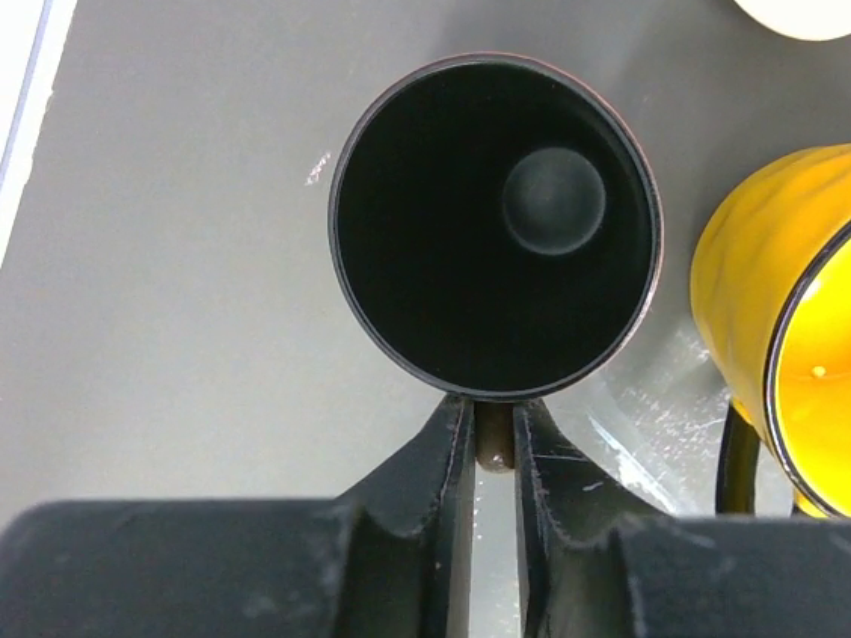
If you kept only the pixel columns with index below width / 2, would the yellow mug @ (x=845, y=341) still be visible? no
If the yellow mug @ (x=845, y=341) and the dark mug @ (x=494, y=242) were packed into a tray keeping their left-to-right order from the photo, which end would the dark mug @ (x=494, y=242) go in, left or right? left
